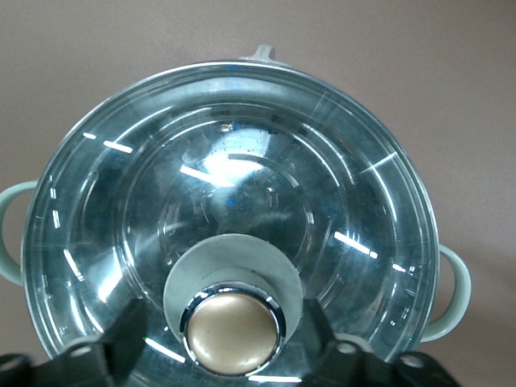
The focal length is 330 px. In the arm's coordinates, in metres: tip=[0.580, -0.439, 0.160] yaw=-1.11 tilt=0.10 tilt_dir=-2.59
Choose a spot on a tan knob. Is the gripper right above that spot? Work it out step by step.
Tan knob: at (230, 340)
Spot straight below the gripper: (224, 310)
Offset right in the image ≈ 0.004 m
Offset up in the image ≈ 0.003 m
Image right, in the arm's axes = (cos(yaw), sin(yaw)) = (cos(-1.11), sin(-1.11)) = (0.445, -0.896)
Image up, in the arm's axes = (-sin(yaw), cos(yaw)) = (0.896, 0.445)
Move = offset right × image right + offset up × image up = 0.004 × (0.445, -0.896) + 0.003 × (0.896, 0.445) = (0.004, -0.002) m
Goal = tip + move = (0.580, -0.439) + (0.004, -0.002) = (0.584, -0.441) m
Distance to move = √(0.004² + (-0.002)²) = 0.004 m
Lined up (within 0.02 m)? 0.004 < 0.02, so yes
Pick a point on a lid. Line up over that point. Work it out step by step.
Lid: at (226, 190)
Spot straight below the gripper: (224, 310)
Offset right in the image ≈ -0.001 m
Offset up in the image ≈ 0.046 m
Image right, in the arm's axes = (cos(yaw), sin(yaw)) = (cos(-1.11), sin(-1.11)) = (0.445, -0.896)
Image up, in the arm's axes = (-sin(yaw), cos(yaw)) = (0.896, 0.445)
Move = offset right × image right + offset up × image up = -0.001 × (0.445, -0.896) + 0.046 × (0.896, 0.445) = (0.041, 0.021) m
Goal = tip + move = (0.580, -0.439) + (0.041, 0.021) = (0.621, -0.418) m
Distance to move = √(0.041² + 0.021²) = 0.046 m
Lined up already (within 0.02 m)? 0.046 ≥ 0.02, so no
